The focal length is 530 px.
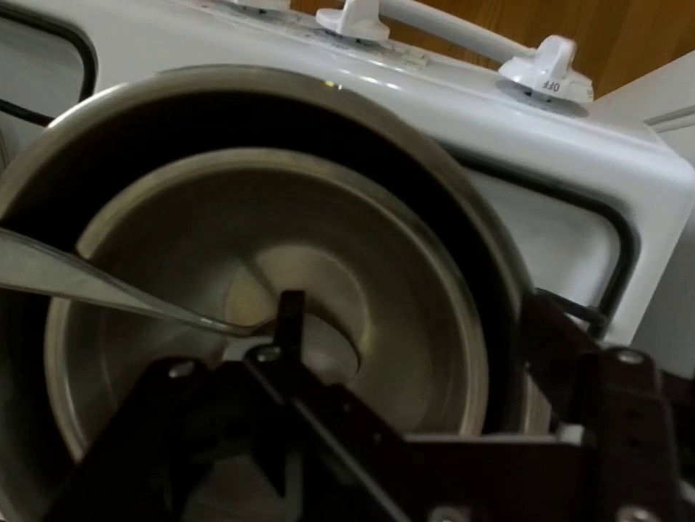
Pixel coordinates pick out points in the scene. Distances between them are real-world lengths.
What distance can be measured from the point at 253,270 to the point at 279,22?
0.217 m

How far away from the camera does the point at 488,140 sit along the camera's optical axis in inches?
12.18

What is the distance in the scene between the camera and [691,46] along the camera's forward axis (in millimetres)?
1179

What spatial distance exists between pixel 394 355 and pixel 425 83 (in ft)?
0.616

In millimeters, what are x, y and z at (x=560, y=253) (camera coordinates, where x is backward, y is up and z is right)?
(-322, 4, 125)

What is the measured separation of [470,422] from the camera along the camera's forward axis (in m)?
0.184

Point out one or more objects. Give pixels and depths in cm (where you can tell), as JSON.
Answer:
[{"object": "smaller silver bowl", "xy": [424, 325]}, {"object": "bigger silver bowl", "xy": [250, 79], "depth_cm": 15.0}, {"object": "spoon", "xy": [40, 267], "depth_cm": 15.6}]

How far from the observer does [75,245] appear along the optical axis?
0.175m

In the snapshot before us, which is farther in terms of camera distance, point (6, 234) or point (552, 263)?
point (552, 263)

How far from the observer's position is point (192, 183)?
0.178 m

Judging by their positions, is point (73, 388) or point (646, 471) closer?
point (646, 471)

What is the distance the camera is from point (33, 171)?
6.02 inches

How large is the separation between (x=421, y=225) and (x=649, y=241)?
193mm

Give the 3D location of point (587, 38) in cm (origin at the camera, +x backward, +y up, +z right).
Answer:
(-119.5, 48.3, 51.9)

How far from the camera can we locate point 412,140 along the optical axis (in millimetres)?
156

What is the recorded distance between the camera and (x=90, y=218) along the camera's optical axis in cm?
17.5

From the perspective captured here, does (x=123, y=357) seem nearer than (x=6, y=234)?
No

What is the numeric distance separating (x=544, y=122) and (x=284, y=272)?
0.627 ft
